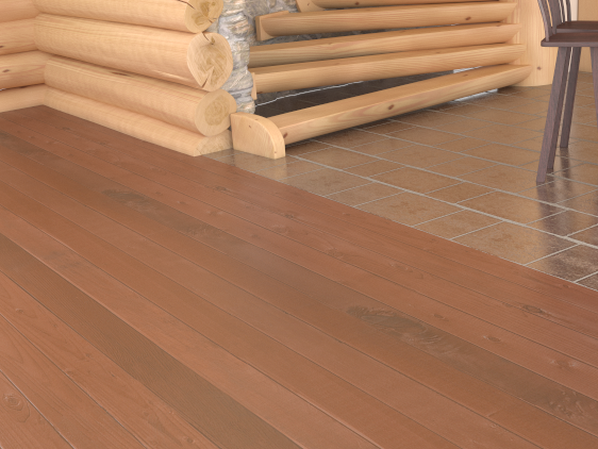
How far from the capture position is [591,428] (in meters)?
3.12

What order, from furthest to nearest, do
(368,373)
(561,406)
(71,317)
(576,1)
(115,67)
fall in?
(576,1) > (115,67) > (71,317) > (368,373) > (561,406)

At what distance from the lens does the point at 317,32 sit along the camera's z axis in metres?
8.51

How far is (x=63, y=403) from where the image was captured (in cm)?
355

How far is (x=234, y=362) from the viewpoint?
3.77m

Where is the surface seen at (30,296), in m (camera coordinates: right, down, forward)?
(-1.30, 0.35, 4.60)

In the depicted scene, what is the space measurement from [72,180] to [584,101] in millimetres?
4192

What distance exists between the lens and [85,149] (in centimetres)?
744

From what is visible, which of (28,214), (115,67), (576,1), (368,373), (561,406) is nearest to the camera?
(561,406)

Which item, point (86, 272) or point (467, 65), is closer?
point (86, 272)

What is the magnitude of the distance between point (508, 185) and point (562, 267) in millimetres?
1370

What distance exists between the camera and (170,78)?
7107mm

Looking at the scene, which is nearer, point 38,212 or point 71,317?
point 71,317

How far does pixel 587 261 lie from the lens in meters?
4.51

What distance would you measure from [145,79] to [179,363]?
171 inches

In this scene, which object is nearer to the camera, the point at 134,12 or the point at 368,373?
the point at 368,373

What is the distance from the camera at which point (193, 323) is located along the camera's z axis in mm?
4154

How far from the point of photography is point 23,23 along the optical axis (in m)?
9.14

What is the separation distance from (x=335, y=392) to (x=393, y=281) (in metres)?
1.07

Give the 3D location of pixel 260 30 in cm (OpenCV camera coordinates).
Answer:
(-34, -171, 837)

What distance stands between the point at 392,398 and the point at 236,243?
1915mm

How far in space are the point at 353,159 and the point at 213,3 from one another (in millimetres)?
1500

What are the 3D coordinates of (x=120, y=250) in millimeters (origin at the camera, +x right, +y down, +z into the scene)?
(-966, 142, 5138)
